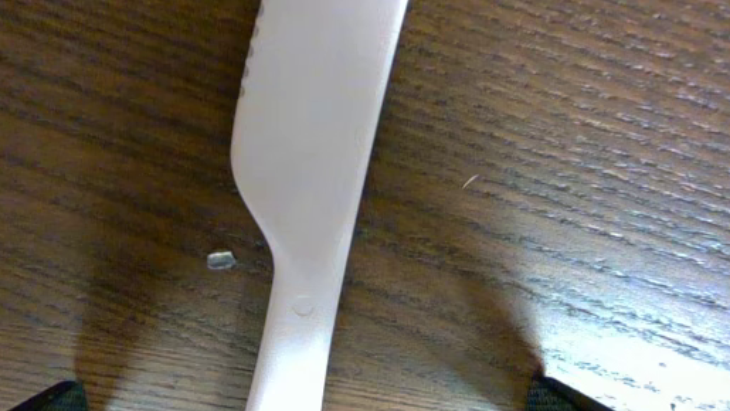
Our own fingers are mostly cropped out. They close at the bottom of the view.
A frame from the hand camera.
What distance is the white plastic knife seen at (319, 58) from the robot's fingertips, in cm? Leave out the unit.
6.7
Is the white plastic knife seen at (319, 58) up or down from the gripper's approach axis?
up
